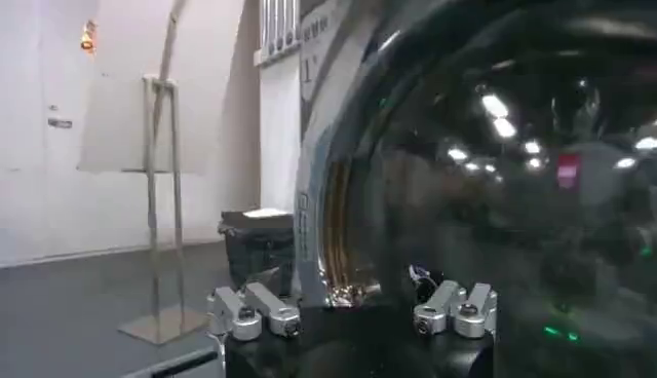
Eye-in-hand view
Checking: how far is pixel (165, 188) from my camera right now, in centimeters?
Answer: Estimated at 285.9 centimeters.
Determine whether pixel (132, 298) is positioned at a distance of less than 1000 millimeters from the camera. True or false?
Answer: false
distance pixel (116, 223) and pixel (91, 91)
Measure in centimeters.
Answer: I get 193.3 centimeters.
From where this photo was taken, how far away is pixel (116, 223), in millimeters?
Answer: 2733 millimeters, roughly.
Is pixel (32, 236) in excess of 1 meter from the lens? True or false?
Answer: true
